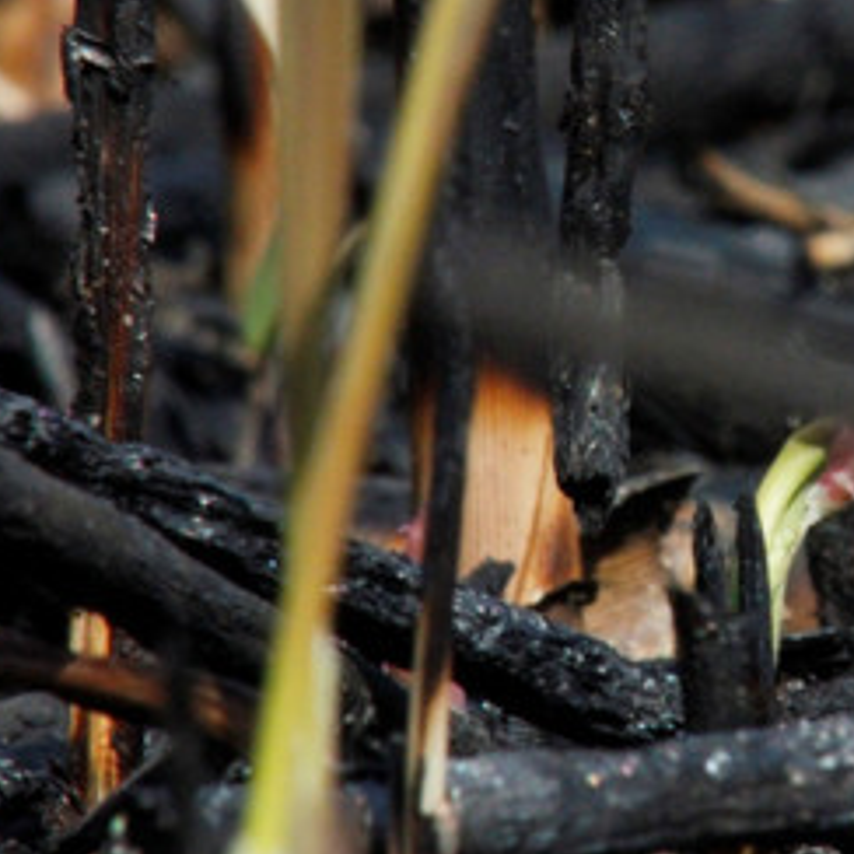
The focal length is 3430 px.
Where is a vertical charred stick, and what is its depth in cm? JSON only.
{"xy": [722, 638], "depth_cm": 43.4}
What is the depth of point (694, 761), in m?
0.422
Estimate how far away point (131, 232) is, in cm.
48.2
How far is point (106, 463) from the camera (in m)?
0.453
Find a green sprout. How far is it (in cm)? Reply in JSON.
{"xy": [810, 495], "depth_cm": 48.1}
